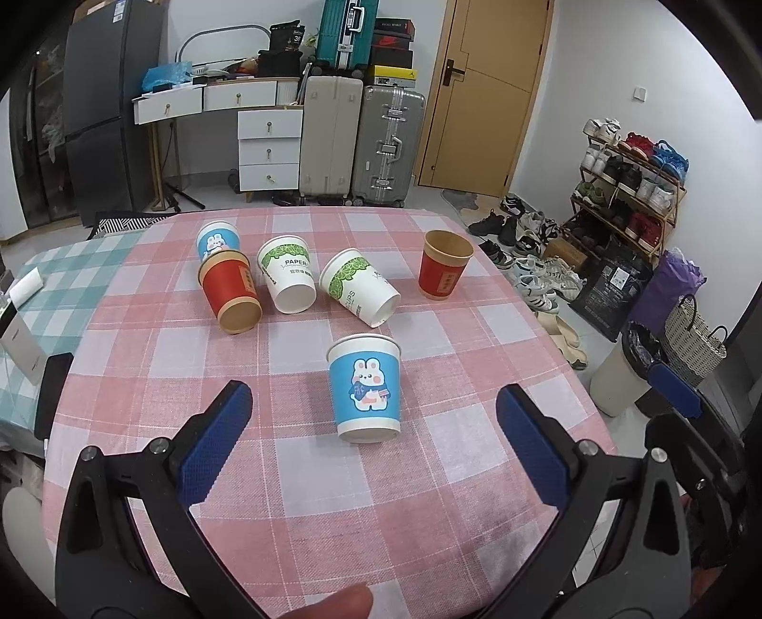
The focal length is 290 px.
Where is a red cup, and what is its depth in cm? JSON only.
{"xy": [444, 271], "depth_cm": 39.2}
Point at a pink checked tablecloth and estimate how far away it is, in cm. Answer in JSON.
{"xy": [295, 480], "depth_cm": 21.7}
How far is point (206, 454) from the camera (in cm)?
7.2
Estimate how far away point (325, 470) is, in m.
0.229
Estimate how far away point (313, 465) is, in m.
0.230
